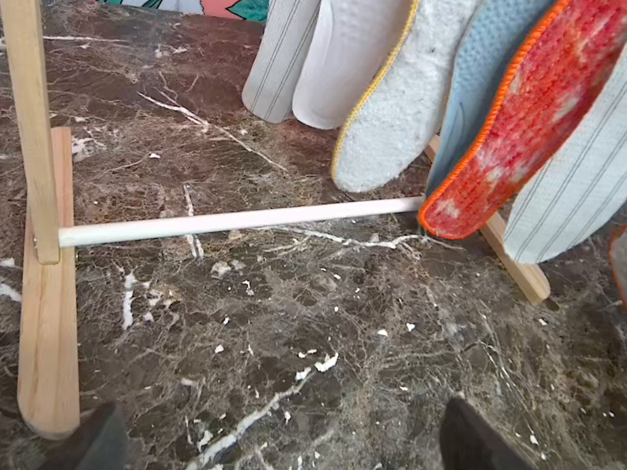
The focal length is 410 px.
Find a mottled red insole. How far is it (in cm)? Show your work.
Location: (564, 62)
Endpoints: (507, 70), (583, 116)
Span in pixels = √((583 - 507)² + (116 - 70)²) = 89 px
Actual span ≈ 5.7 cm
Depth = focal length × actual span / span in pixels = 410 × 5.7 / 89 = 26.3 cm
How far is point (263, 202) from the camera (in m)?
0.379
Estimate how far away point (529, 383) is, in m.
0.341
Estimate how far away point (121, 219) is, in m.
0.324
